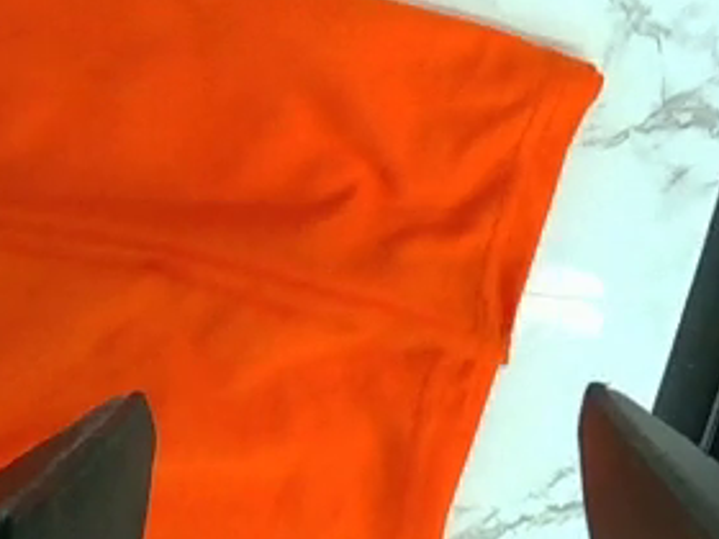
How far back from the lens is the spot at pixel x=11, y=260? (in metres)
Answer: 0.307 m.
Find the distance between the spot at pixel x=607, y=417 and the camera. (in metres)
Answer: 0.134 m.
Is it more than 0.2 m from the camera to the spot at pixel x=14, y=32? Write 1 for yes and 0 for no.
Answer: 1
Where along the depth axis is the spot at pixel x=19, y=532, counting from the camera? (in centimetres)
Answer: 9.3 cm.
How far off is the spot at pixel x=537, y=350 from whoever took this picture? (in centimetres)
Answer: 35.0 cm.
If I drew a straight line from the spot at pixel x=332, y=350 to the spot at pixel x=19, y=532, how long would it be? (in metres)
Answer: 0.240 m.
